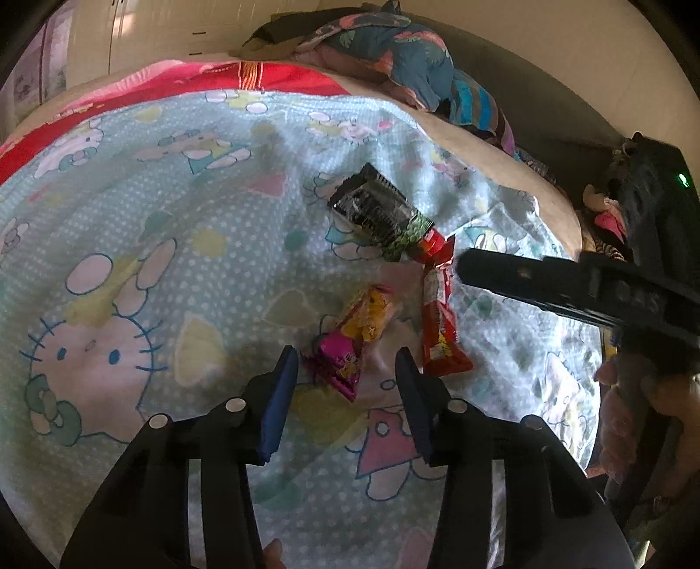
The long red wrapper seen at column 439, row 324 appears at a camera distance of 6 inches.
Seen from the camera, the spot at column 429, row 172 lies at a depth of 13 inches.
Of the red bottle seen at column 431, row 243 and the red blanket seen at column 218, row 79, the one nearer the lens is the red bottle.
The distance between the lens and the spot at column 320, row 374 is 5 inches.
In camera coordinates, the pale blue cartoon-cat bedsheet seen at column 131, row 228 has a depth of 5 inches.
